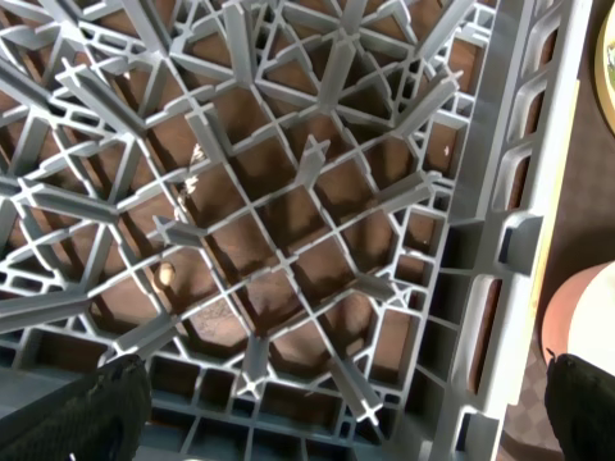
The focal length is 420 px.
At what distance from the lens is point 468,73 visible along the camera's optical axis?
28.4 centimetres

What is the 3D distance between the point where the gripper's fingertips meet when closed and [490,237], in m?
0.153

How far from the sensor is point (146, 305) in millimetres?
263

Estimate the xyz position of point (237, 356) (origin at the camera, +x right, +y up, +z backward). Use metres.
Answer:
(-0.042, -0.077, -0.257)

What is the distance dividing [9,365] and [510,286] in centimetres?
27.0

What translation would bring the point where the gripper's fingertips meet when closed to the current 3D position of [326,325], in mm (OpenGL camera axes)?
(5, -28, -174)

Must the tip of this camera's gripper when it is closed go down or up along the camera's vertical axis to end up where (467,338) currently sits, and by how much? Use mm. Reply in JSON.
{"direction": "down", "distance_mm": 23}

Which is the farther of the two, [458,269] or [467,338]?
[458,269]

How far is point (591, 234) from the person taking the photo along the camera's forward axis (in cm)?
28.7

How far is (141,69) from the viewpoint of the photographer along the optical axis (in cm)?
27.1

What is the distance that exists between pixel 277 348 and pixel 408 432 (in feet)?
0.308

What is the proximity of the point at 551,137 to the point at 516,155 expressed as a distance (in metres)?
0.030

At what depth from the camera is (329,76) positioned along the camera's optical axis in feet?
0.734

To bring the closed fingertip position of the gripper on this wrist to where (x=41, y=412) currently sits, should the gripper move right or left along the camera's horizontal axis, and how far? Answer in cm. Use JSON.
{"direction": "left", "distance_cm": 4.9}

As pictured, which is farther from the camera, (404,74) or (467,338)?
(404,74)

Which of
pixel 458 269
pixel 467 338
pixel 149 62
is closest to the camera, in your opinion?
pixel 467 338

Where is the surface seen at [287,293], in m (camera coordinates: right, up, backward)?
(-0.012, -0.041, -0.269)

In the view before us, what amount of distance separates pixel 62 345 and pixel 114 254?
2.35 inches

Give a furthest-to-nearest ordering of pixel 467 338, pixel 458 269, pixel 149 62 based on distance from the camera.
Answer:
pixel 149 62 > pixel 458 269 > pixel 467 338

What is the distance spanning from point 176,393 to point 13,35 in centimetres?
23.2

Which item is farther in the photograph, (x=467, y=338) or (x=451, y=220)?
(x=451, y=220)

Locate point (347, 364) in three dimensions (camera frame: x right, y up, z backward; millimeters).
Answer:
(24, -80, -247)

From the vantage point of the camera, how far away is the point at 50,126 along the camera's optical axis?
0.867ft

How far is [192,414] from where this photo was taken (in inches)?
9.66

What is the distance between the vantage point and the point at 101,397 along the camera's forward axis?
8.0 centimetres

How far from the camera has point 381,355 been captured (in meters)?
0.272

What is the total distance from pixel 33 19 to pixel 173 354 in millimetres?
221
